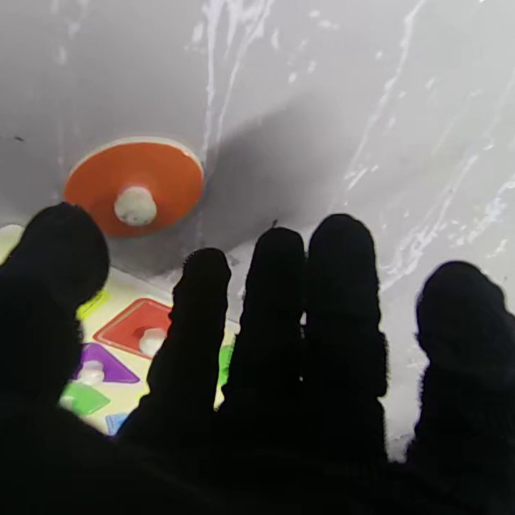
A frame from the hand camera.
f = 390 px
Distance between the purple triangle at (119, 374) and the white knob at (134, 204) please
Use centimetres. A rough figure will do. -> 14
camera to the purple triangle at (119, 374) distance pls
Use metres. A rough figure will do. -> 0.23
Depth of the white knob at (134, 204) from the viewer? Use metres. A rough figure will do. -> 0.13
